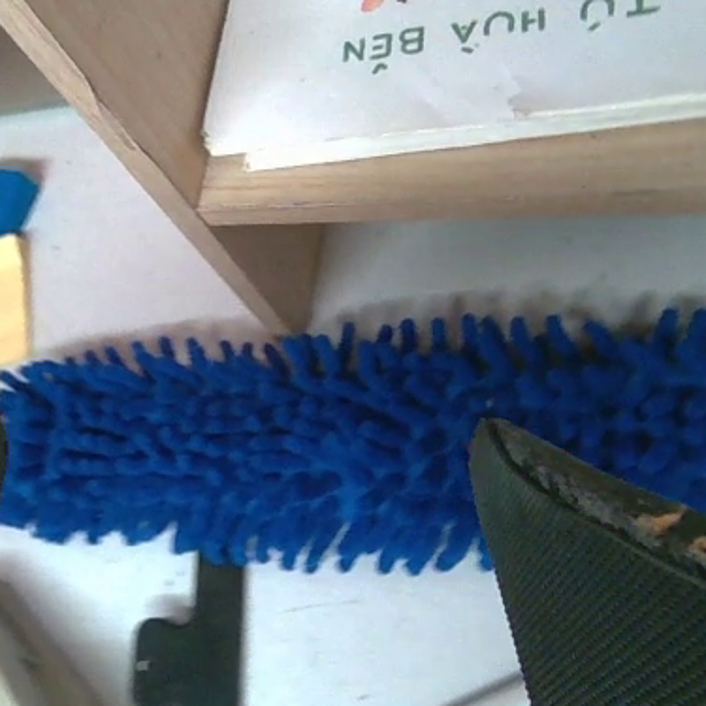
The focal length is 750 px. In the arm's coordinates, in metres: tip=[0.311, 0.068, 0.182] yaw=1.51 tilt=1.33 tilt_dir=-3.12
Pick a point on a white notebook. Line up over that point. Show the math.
White notebook: at (407, 16)
Going straight down, the gripper lands at: (378, 552)
Gap right in the picture ~ 0.040 m
Gap up in the picture ~ 0.135 m
Picture right, in the arm's axes = (cos(yaw), sin(yaw)) = (cos(1.51), sin(1.51)) = (0.061, 0.998)
Picture up, in the arm's axes = (-sin(yaw), cos(yaw)) = (-0.998, 0.061)
Move = gap right * picture right + gap up * picture up = 0.040 * (0.061, 0.998) + 0.135 * (-0.998, 0.061) = (-0.132, 0.048) m
New position = tip + move = (0.311, 0.068) + (-0.132, 0.048) = (0.179, 0.116) m
Distance to move = sqrt((-0.132)**2 + 0.048**2) = 0.140 m
Lined up before moving (within 0.02 m)? 0.140 >= 0.02, so no
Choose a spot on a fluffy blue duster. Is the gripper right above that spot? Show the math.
Fluffy blue duster: at (315, 447)
Going straight down, the gripper lands at: (378, 552)
Gap right in the picture ~ -0.019 m
Gap up in the picture ~ 0.038 m
Picture right, in the arm's axes = (cos(yaw), sin(yaw)) = (cos(1.51), sin(1.51)) = (0.061, 0.998)
Picture up, in the arm's axes = (-sin(yaw), cos(yaw)) = (-0.998, 0.061)
Move = gap right * picture right + gap up * picture up = -0.019 * (0.061, 0.998) + 0.038 * (-0.998, 0.061) = (-0.039, -0.017) m
New position = tip + move = (0.311, 0.068) + (-0.039, -0.017) = (0.272, 0.051) m
Distance to move = sqrt((-0.039)**2 + (-0.017)**2) = 0.043 m
Lined up (within 0.02 m)? 0.043 >= 0.02, so no
